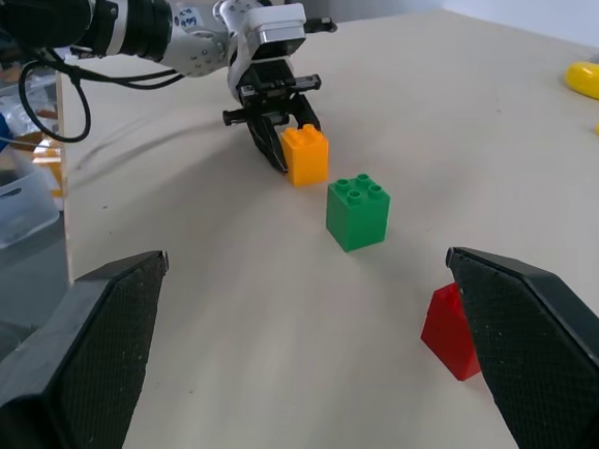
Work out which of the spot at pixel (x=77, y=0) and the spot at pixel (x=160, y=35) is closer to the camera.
the spot at pixel (x=77, y=0)
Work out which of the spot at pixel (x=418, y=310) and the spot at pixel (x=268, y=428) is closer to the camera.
the spot at pixel (x=268, y=428)
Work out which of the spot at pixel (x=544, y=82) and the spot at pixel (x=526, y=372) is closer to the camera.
the spot at pixel (x=526, y=372)
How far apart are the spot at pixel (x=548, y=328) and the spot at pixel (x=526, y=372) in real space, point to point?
around 1.1 cm
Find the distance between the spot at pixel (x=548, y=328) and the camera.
around 6.7 cm
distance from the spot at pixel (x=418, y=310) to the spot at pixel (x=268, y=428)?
around 10.7 cm
